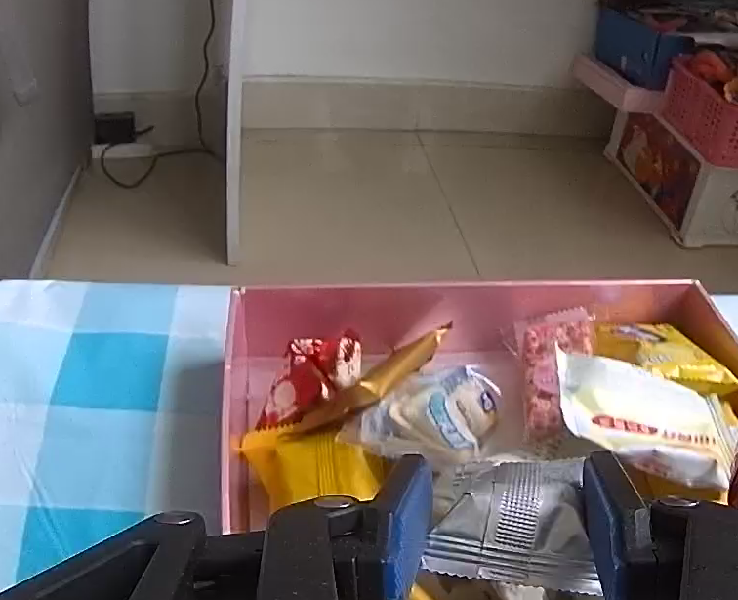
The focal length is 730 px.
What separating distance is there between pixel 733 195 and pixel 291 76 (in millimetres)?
782

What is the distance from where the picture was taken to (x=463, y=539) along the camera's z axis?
5.55 inches

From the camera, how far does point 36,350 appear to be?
0.358 m

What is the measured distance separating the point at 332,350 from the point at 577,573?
216mm

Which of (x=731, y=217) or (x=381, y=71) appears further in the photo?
(x=381, y=71)

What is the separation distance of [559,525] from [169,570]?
3.26 inches

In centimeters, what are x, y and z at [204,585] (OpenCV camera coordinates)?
(-2.3, 3.8, 9.2)

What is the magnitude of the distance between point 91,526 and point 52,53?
2.442 feet

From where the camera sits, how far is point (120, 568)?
0.088m

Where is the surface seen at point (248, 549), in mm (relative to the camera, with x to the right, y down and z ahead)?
(-18, 34, 97)

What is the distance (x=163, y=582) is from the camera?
0.081 metres

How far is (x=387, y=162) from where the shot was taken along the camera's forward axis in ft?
4.020

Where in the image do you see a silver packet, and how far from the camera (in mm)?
(512,524), 140 mm

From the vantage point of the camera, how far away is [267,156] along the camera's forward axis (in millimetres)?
1200

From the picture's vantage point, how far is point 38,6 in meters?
0.752

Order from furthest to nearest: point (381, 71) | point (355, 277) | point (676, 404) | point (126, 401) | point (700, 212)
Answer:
point (381, 71) > point (700, 212) > point (355, 277) > point (126, 401) > point (676, 404)

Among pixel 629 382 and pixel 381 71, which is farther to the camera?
pixel 381 71

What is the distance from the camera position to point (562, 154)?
132.1 cm
